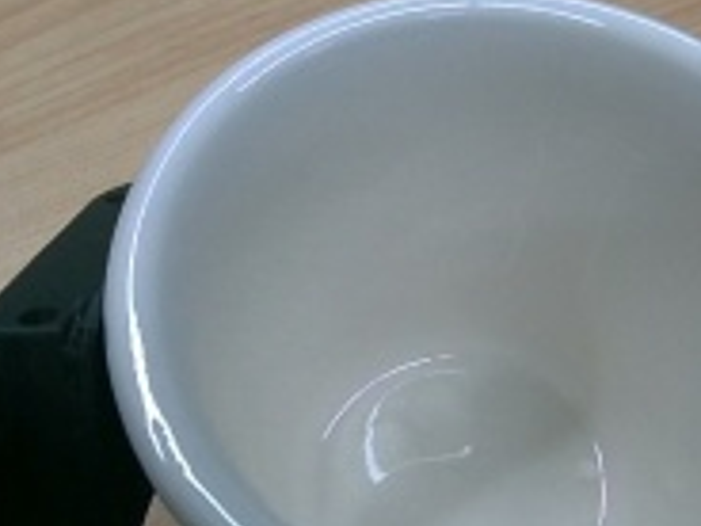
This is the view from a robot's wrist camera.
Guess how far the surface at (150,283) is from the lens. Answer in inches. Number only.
3.1
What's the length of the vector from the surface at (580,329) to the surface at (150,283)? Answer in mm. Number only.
63
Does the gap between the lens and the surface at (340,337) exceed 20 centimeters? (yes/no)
No
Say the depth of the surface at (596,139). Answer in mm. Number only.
98
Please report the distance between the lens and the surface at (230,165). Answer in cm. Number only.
9.1
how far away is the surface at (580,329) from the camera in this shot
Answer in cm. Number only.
11.5
